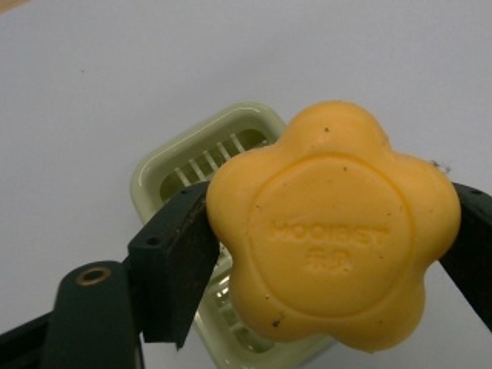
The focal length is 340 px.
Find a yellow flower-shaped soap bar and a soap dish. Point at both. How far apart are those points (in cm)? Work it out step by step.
Yellow flower-shaped soap bar: pixel (334, 211), depth ≈ 6.7 cm
Soap dish: pixel (243, 128), depth ≈ 18.4 cm
Offset across the image ≈ 5.0 cm
Depth offset = 18.4 - 6.7 = 11.7 cm
Distance = √(offset across the image² + depth offset²) = √(5.0² + 11.7²) = 12.7 cm
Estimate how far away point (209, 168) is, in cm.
18.8
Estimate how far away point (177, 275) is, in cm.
7.1
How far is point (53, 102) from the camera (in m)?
0.23
